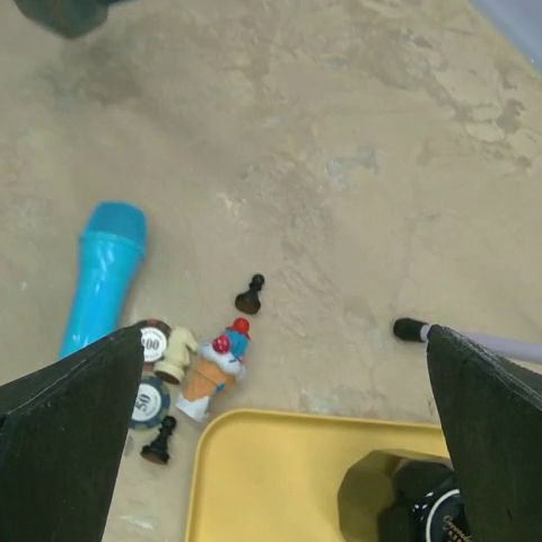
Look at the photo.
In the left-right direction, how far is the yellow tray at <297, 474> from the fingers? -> 0.9 cm right
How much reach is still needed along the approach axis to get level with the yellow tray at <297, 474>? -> 6.0 cm
